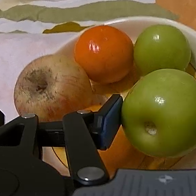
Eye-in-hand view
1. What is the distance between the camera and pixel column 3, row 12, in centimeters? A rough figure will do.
88 centimeters.
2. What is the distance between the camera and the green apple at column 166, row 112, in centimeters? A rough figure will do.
12 centimeters.
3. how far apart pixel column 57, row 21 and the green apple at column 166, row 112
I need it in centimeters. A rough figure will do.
68 centimeters.
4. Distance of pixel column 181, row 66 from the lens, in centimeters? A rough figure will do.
22 centimeters.
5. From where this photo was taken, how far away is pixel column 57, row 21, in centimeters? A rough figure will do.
74 centimeters.
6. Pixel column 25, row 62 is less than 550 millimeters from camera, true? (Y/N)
Y.
